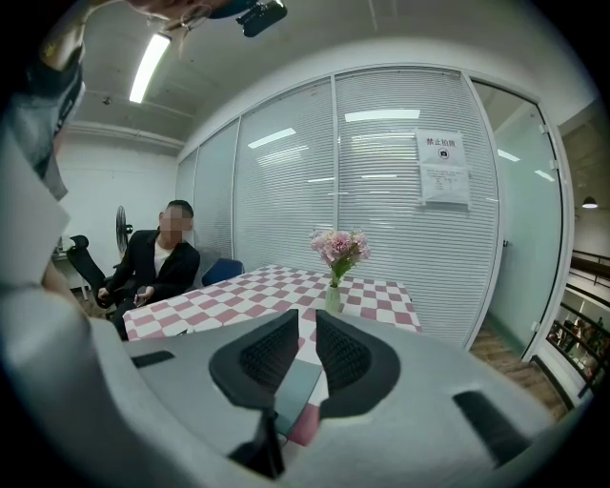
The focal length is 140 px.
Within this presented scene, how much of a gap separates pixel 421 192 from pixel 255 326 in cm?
99.2

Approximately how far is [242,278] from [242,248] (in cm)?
63.2

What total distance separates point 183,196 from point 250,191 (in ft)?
6.518

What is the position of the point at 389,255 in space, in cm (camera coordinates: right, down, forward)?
(50.7, 9.5, 81.3)

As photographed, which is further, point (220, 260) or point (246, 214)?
point (246, 214)

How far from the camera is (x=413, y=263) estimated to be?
74.8cm

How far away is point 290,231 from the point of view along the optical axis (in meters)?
1.120

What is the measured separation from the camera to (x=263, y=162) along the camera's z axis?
3.901ft

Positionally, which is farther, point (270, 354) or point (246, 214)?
point (246, 214)

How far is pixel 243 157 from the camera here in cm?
130.4

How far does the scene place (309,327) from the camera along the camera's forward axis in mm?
448

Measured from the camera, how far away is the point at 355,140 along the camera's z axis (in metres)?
0.829

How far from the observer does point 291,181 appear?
3.531 feet

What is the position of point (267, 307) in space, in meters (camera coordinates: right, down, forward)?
(-0.169, 0.283, 0.562)

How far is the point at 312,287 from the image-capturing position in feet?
2.547

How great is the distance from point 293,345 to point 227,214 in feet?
5.582

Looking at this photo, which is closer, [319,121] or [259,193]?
[319,121]
